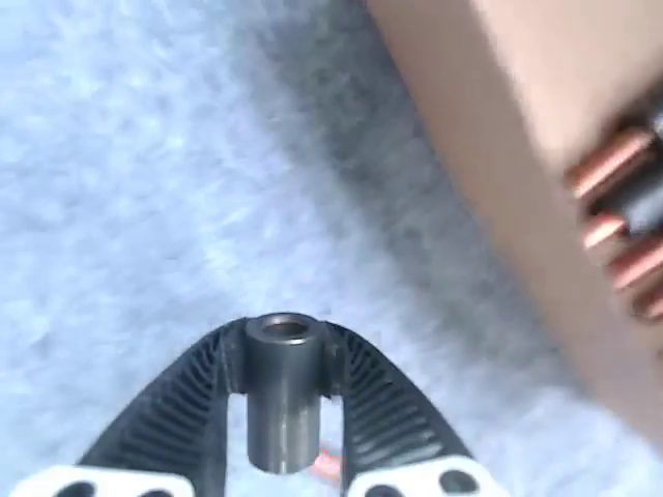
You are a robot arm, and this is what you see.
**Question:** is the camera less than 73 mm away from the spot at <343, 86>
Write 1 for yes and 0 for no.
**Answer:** 0

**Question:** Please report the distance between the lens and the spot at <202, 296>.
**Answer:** 163 mm.

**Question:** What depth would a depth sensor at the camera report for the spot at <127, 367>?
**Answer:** 163 mm.

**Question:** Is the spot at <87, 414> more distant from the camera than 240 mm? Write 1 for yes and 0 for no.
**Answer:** 0

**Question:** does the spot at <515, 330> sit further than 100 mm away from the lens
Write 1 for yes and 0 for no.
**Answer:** 1

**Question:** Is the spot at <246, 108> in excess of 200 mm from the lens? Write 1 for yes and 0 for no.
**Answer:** 0

